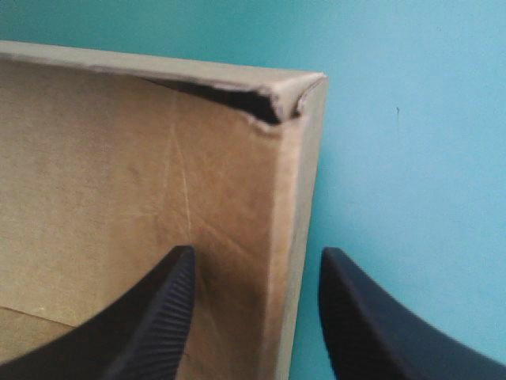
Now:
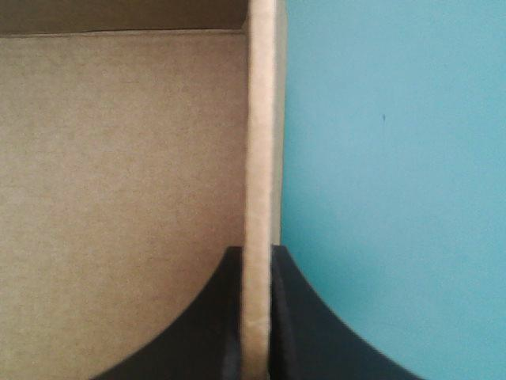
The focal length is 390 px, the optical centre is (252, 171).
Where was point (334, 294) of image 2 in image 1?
[353, 258]
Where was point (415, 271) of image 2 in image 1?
[424, 241]
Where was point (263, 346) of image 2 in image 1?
moved
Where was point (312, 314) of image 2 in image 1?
on the gripper
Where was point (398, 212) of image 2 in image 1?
[410, 190]
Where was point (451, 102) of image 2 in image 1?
[457, 97]
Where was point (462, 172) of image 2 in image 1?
[467, 157]
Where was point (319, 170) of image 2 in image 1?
[341, 155]
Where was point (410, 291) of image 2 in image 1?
[420, 258]
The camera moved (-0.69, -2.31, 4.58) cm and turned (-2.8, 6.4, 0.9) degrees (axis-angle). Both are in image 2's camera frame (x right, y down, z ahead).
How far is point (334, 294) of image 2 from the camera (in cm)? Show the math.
Same point in image 1: (353, 258)
Lens distortion: small
Without the rotation = (353, 258) rotated by (2.8, -6.4, -0.9) degrees = (308, 235)
Disparity in y = 235 - 294 = -59 px
Pixels from centre = 235 - 171 = 64 px
Depth = (focal length * move down - pixels from centre * move ahead) / disparity = (390 * (-2.31) - 64 * 4.58) / (-59) = (-900.9 - 293.12) / (-59) = -1194.02 / (-59) = 20.2 cm
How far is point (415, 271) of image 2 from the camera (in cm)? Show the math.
Same point in image 1: (424, 241)
Lens distortion: small
Without the rotation = (424, 241) rotated by (2.8, -6.4, -0.9) degrees = (374, 217)
Disparity in y = 217 - 271 = -54 px
Pixels from centre = 217 - 171 = 46 px
Depth = (focal length * move down - pixels from centre * move ahead) / disparity = (390 * (-2.31) - 46 * 4.58) / (-54) = (-900.9 - 210.68) / (-54) = -1111.58 / (-54) = 20.6 cm
